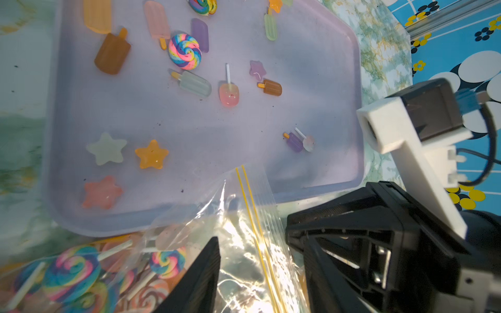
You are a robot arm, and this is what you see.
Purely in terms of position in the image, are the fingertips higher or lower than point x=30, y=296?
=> higher
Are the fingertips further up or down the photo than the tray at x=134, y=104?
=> down
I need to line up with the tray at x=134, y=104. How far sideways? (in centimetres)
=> 10 to the left
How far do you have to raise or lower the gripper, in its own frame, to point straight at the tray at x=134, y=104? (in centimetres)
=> 5 up
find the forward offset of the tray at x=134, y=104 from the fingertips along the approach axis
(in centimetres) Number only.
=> 8
